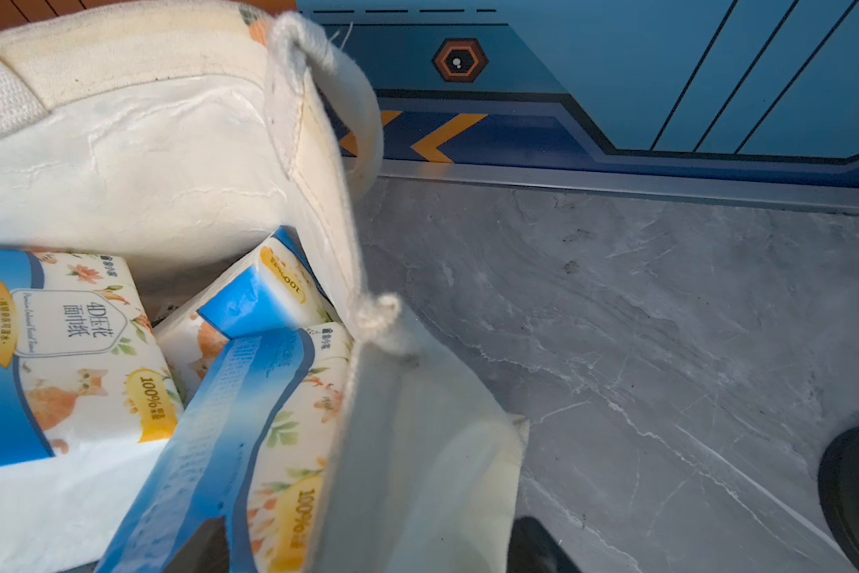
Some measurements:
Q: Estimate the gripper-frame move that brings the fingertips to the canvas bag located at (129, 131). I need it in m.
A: 0.107 metres left; 0.053 metres up; 0.144 metres forward.
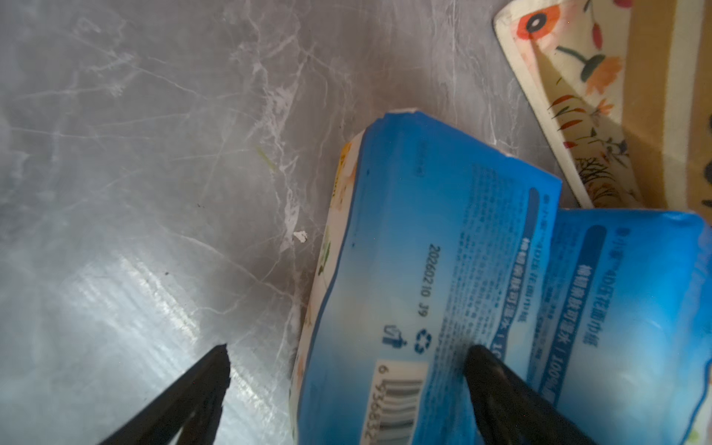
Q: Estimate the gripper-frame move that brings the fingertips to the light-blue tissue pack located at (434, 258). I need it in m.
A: 0.027 metres right; 0.041 metres up; 0.004 metres forward.
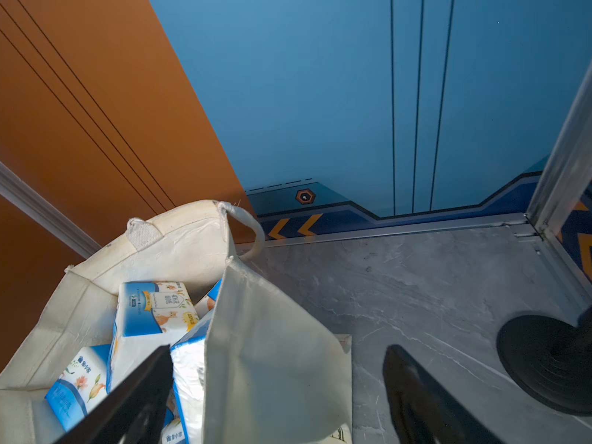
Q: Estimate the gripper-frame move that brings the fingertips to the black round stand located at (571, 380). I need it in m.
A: 0.365 metres right; 0.222 metres down; 0.135 metres forward.
